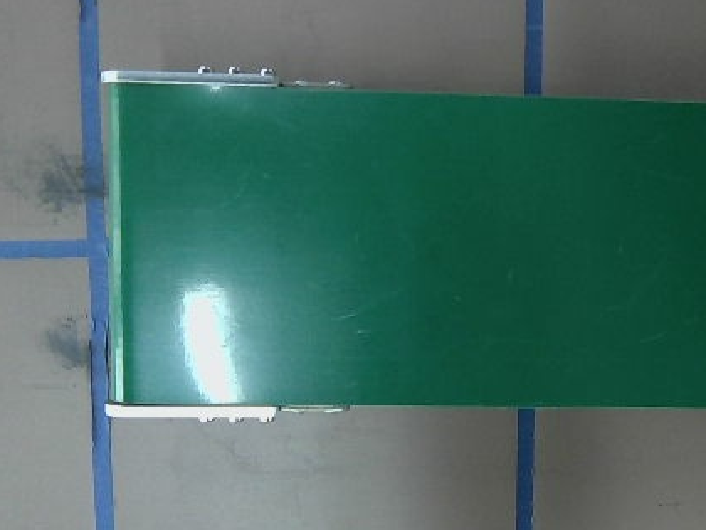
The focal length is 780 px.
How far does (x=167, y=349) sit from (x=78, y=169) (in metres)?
0.132

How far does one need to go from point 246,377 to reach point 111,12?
0.216 meters

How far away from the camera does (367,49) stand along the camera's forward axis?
438 mm

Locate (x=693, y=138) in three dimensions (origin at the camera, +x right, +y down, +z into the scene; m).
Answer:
(0.164, -0.061, 0.365)

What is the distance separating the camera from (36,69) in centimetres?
44.6

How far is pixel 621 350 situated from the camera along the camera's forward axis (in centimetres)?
36.9

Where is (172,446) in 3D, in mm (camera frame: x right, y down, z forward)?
(-102, 104, 452)

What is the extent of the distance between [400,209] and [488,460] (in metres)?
0.168

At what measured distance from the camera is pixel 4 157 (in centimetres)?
44.9

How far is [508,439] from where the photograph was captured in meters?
0.444

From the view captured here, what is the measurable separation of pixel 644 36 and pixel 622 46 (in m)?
0.014

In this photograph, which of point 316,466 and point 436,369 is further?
point 316,466

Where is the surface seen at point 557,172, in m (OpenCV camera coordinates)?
(0.098, -0.045, 0.368)

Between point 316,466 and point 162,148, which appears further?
point 316,466

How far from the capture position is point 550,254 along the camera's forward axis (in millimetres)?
370

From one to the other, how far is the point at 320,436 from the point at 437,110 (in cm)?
19.8

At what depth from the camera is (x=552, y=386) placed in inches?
14.58

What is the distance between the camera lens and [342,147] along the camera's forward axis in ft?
1.218

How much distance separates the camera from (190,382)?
0.377m

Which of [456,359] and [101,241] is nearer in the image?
[456,359]

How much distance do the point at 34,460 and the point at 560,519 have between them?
0.999 feet
